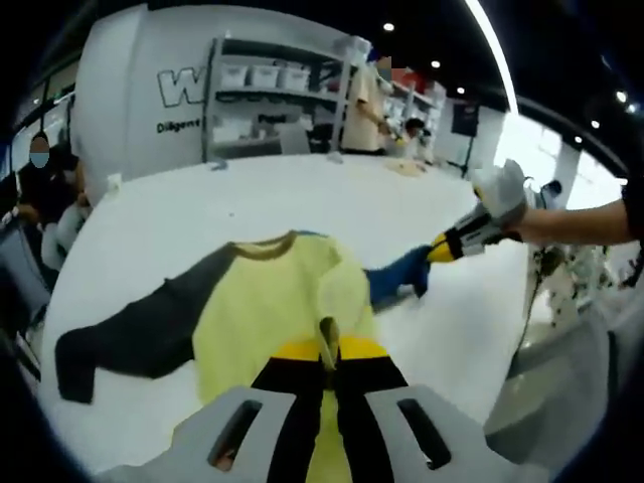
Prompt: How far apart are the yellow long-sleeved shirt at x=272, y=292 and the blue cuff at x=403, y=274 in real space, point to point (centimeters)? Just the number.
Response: 19.5

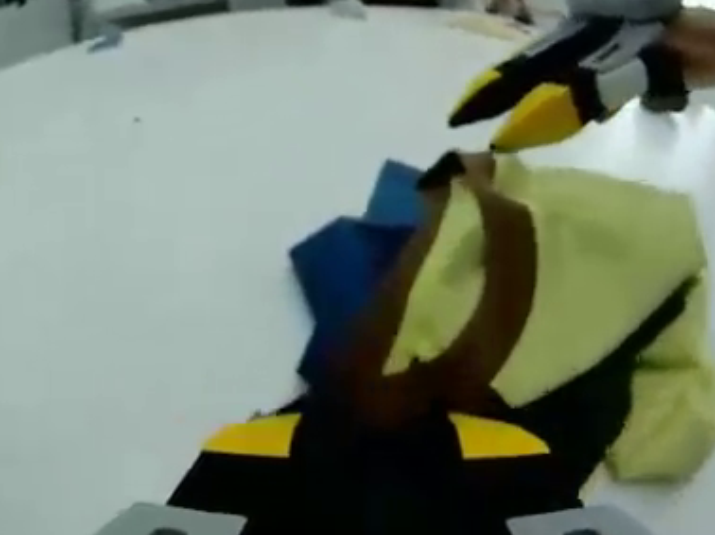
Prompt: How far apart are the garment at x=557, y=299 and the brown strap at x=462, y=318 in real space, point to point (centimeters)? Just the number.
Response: 3.6

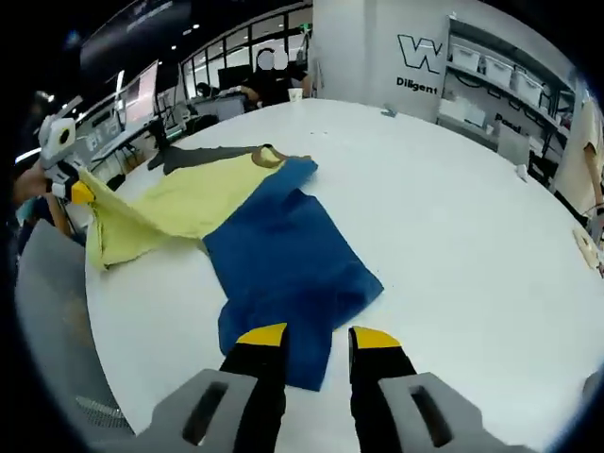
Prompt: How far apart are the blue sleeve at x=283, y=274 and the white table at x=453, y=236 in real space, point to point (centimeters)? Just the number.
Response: 21.9

